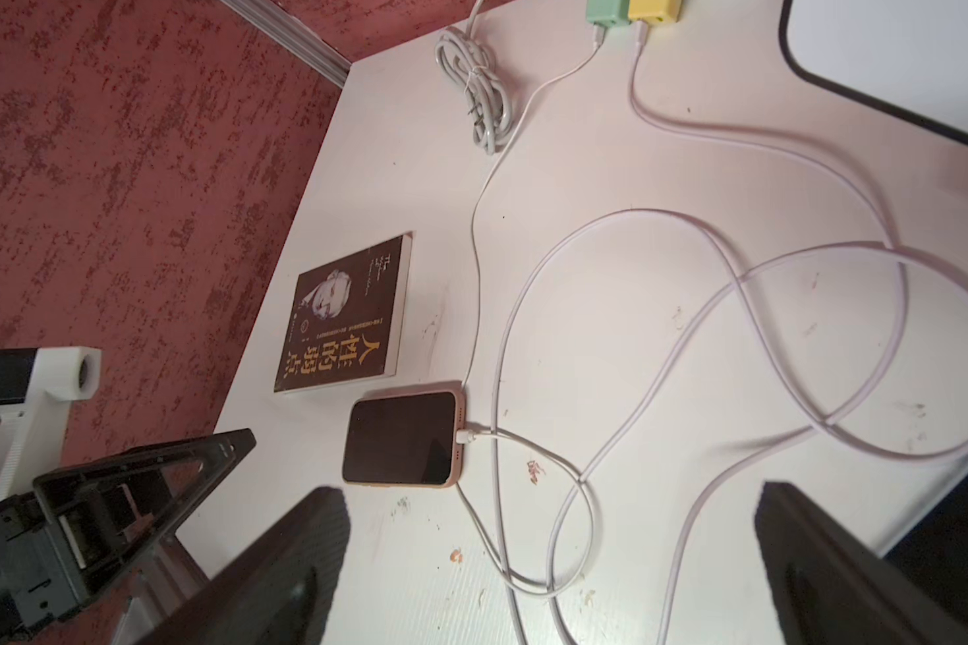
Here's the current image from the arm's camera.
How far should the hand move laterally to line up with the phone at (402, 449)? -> 13.3 centimetres to the left, roughly.
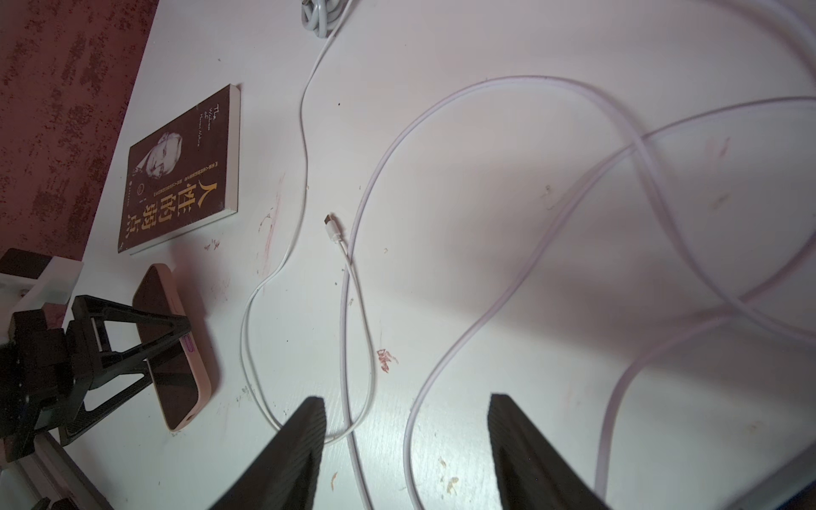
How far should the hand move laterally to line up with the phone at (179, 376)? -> 21.5 centimetres to the left, roughly.
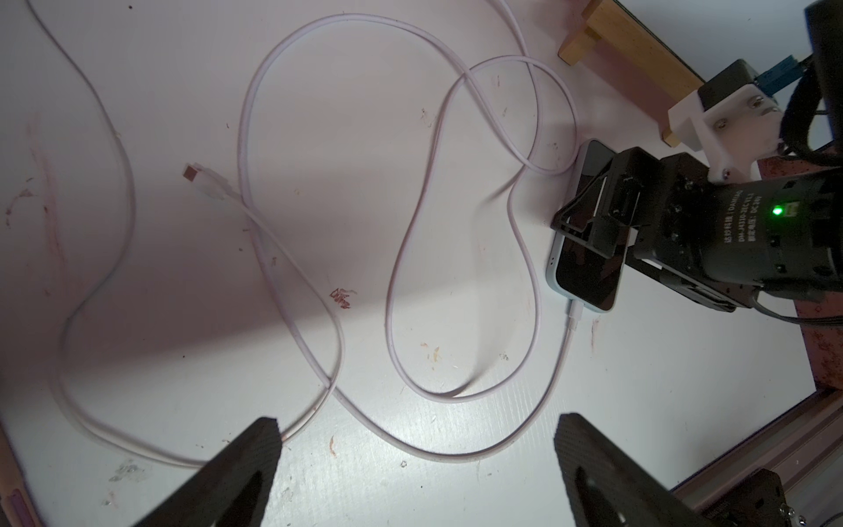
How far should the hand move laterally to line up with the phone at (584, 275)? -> 15.1 centimetres to the right, roughly.
